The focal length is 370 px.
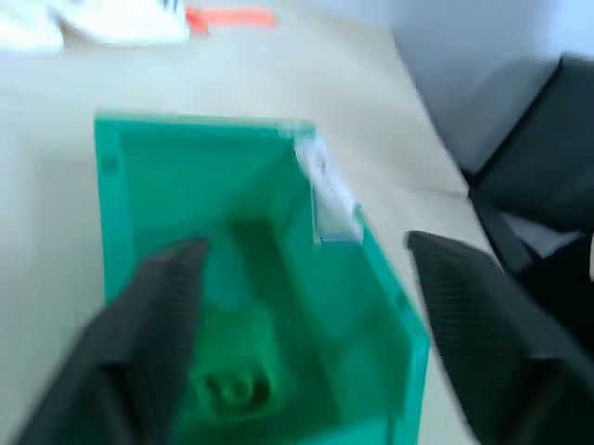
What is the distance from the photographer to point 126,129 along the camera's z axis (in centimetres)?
17.5

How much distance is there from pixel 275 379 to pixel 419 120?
0.446 meters

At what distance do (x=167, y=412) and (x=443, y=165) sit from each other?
44.2 centimetres

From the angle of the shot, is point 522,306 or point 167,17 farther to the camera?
point 167,17

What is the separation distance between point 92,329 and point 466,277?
7.0 centimetres

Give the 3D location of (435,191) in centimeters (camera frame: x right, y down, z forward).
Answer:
(15.8, -3.3, 39.9)

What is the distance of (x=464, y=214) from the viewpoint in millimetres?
386

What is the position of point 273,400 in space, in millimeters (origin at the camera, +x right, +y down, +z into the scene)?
(-7, 72, 147)

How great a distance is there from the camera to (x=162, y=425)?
0.223ft

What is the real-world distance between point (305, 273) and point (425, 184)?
23.6cm

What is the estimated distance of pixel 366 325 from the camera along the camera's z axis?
0.589 ft

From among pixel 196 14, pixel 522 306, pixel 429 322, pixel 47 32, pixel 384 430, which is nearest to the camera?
pixel 522 306

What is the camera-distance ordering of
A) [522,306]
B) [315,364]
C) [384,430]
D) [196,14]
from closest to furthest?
[522,306]
[384,430]
[315,364]
[196,14]

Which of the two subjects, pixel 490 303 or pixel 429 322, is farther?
pixel 429 322

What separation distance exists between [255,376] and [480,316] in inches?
4.14

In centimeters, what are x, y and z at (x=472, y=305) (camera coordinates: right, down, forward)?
(3.5, 1.6, 7.0)

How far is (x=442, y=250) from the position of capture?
0.274 ft

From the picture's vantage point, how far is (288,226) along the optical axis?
9.43 inches

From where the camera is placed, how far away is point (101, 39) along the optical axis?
1.175ft

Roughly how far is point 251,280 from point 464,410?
167 mm

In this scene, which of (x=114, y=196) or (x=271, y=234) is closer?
(x=114, y=196)

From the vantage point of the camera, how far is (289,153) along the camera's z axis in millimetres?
223

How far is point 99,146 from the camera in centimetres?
16.7
